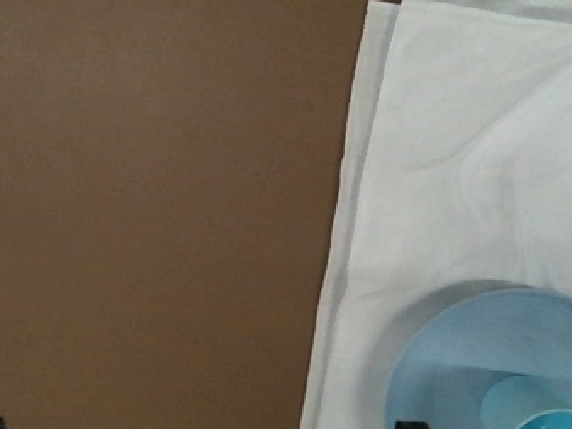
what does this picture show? a brown surface with a white cloth laid over its right side, and a blue plate with a light blue cup on it in the bottom right corner.
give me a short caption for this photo tableware on a cloth, seen from above
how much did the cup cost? can't tell from a photo
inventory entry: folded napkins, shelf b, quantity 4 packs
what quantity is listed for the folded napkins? the entry lists 4 packs.
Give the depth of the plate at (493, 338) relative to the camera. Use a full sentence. The depth of the plate at (493, 338) is 51.6 cm.
